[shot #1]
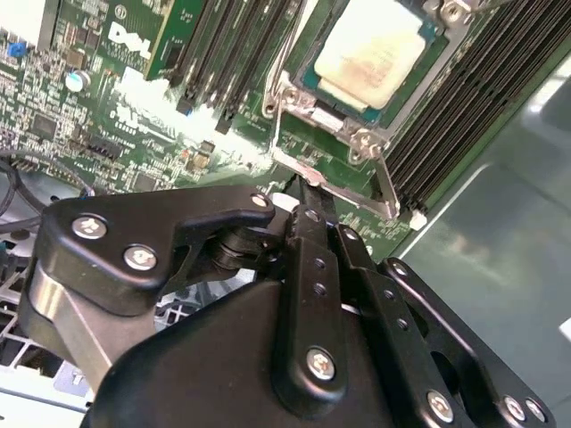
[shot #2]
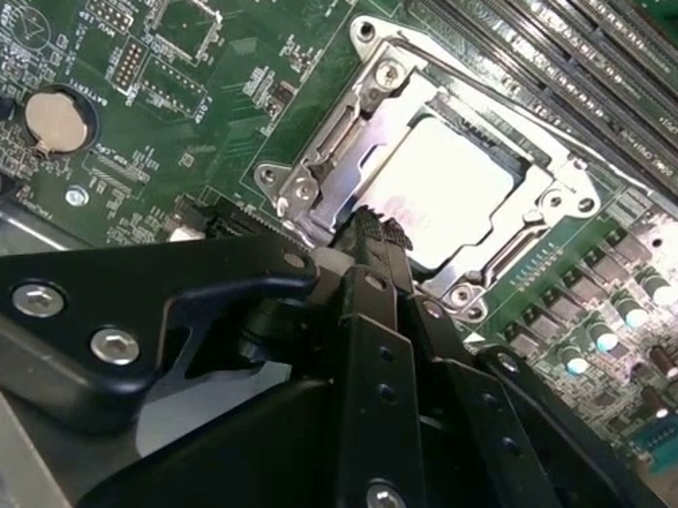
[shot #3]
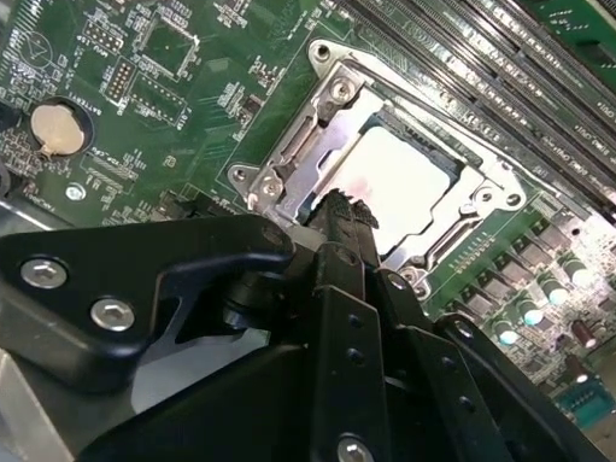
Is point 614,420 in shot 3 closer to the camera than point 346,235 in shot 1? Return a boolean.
False

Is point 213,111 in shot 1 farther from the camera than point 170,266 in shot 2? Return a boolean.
True

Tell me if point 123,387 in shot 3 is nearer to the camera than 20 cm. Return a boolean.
True

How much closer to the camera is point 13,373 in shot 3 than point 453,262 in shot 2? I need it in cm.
12.3 cm

